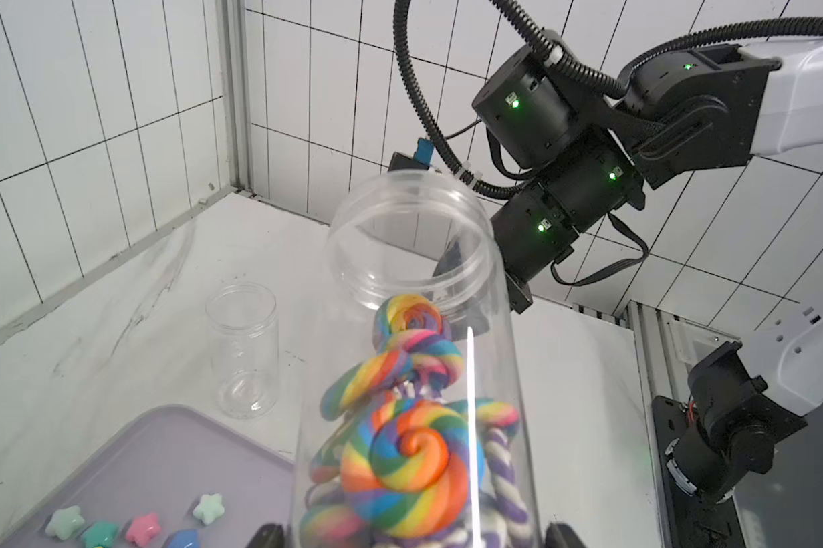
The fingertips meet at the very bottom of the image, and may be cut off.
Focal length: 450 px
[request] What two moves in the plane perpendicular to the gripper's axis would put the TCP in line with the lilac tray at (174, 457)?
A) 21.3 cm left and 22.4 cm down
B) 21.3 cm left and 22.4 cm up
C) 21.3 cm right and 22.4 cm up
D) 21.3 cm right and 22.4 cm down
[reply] A
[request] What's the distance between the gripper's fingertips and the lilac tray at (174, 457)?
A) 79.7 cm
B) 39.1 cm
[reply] B
